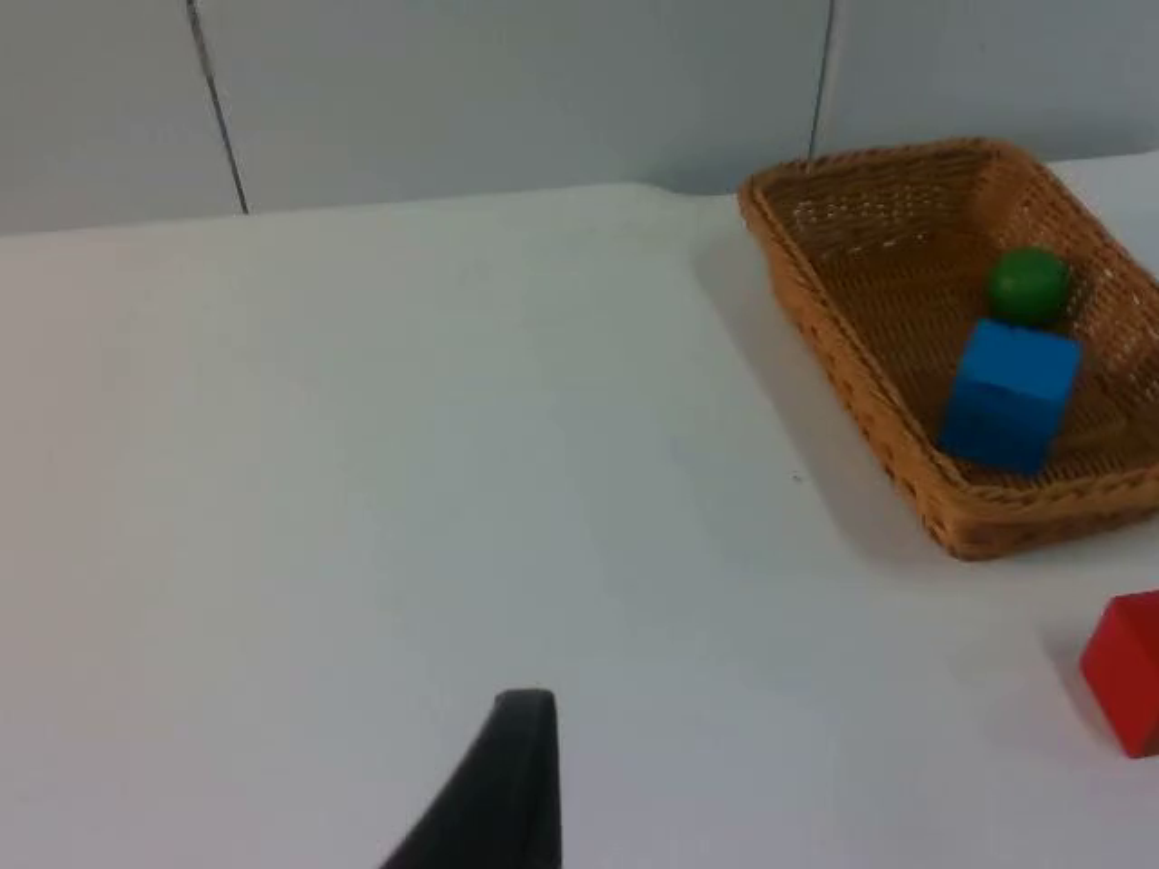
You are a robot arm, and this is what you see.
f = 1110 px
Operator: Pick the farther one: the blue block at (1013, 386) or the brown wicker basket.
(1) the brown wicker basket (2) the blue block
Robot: (1) the brown wicker basket
